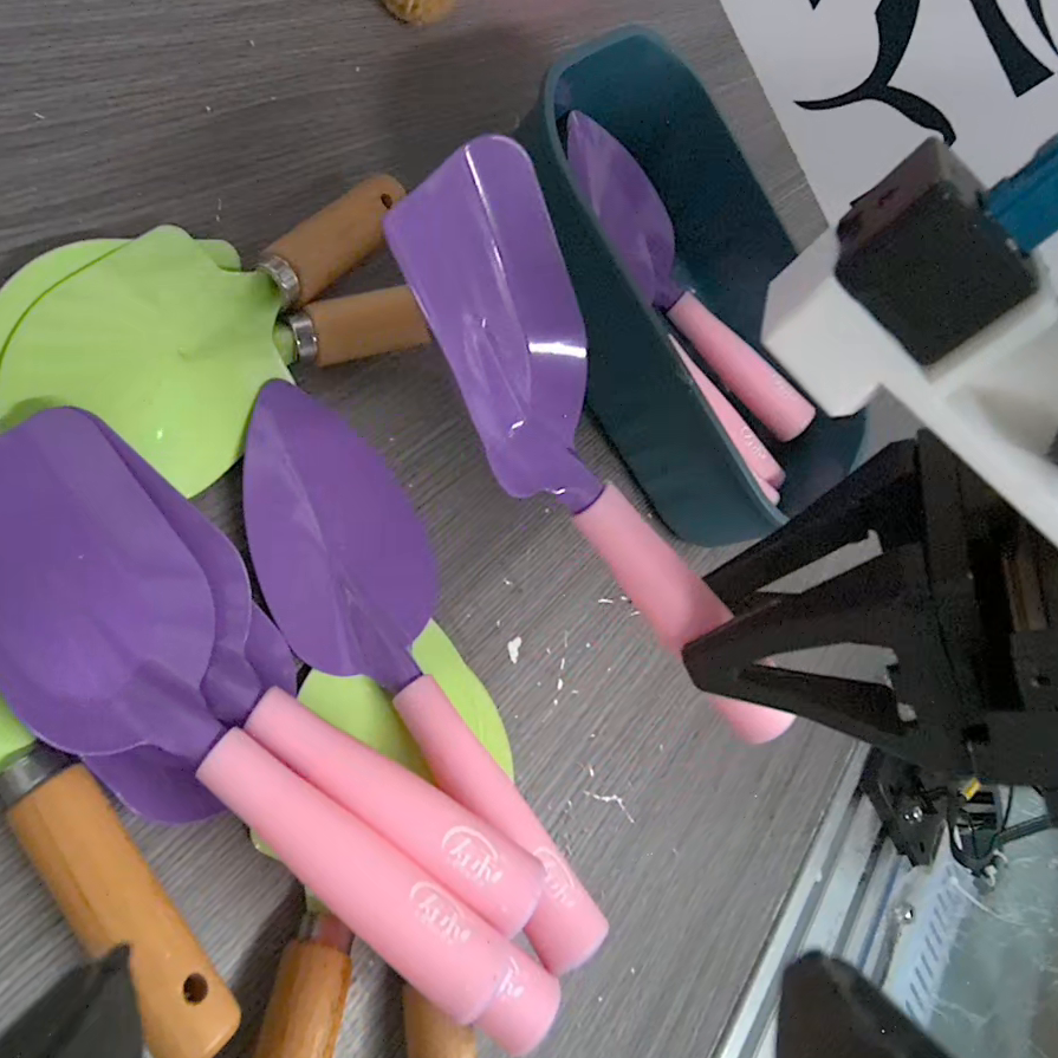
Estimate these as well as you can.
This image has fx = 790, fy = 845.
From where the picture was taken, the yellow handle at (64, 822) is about 201 mm away.
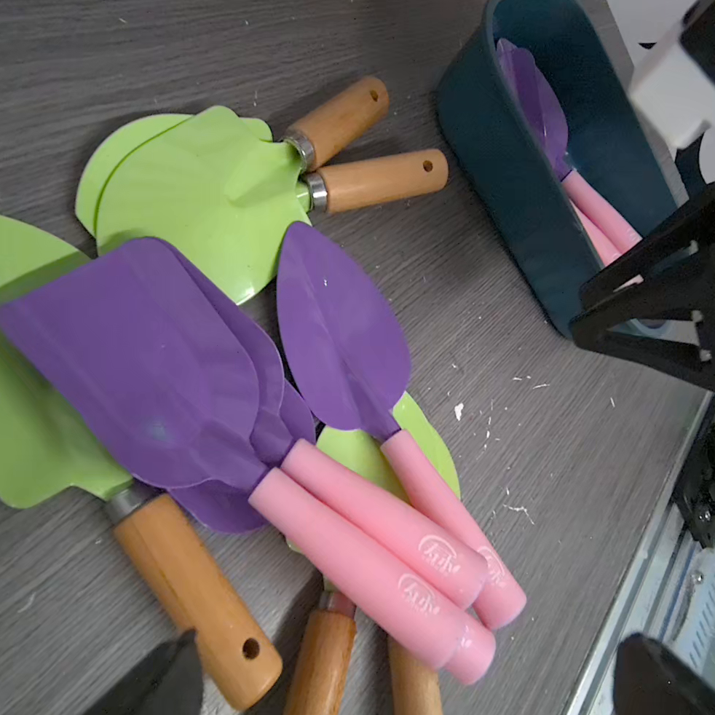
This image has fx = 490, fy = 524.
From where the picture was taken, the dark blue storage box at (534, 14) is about 361 mm away.
